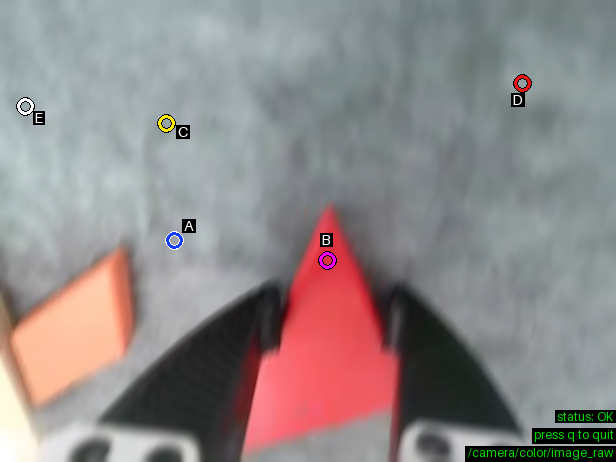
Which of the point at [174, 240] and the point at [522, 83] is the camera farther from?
the point at [174, 240]
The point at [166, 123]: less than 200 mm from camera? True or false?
true
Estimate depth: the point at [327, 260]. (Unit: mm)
110 mm
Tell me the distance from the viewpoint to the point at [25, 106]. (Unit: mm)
100 mm
